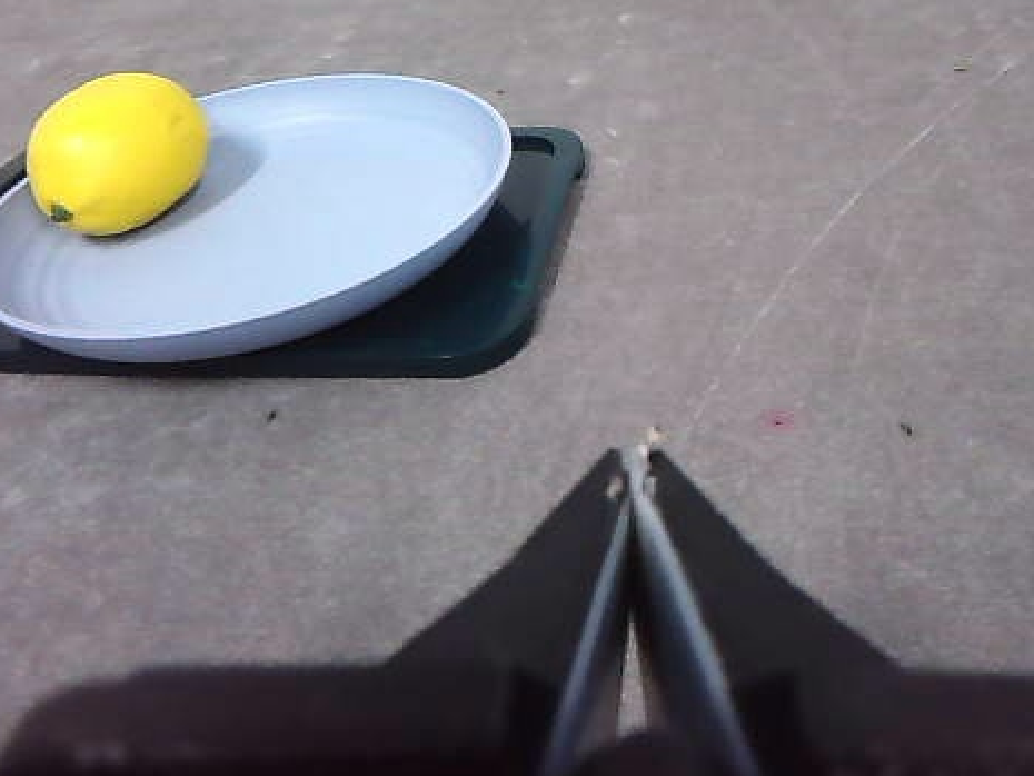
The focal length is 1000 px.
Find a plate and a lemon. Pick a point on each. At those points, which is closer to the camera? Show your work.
Plate: at (345, 183), depth ~ 42.0 cm
Lemon: at (118, 145), depth ~ 37.7 cm
Compare the depths: 37.7 < 42.0
Closer: lemon
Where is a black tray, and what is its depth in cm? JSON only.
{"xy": [465, 319], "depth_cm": 34.4}
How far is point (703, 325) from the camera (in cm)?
33.9
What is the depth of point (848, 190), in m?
0.403
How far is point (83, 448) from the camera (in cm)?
31.6
